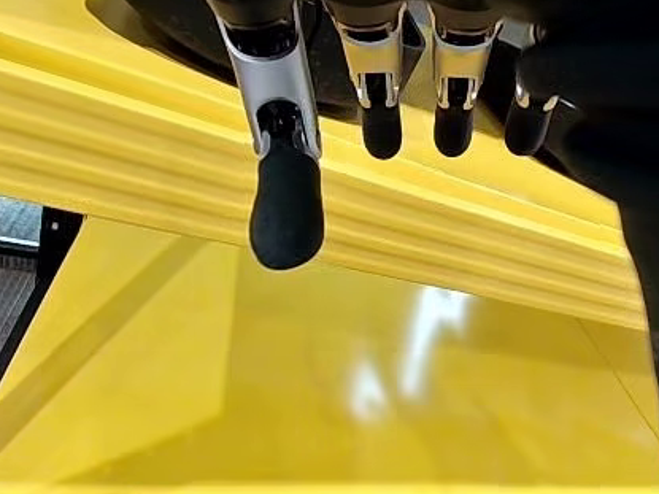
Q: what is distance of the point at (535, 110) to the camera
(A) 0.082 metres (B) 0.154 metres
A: B
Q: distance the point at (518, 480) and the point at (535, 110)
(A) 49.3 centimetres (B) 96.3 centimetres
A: A
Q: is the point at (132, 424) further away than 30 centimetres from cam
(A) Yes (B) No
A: A
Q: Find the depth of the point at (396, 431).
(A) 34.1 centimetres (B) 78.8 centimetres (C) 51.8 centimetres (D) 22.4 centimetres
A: C
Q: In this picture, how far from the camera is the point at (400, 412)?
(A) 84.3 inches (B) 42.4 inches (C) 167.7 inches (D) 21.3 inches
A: D
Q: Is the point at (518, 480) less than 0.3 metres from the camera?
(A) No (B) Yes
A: A
